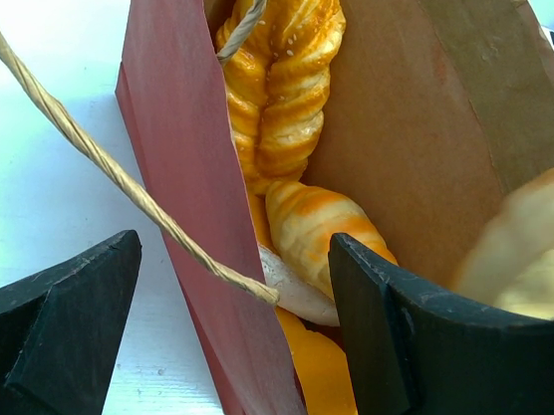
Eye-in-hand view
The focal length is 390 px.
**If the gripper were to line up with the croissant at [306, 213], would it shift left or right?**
right

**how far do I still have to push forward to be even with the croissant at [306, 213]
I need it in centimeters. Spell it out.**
eight centimetres

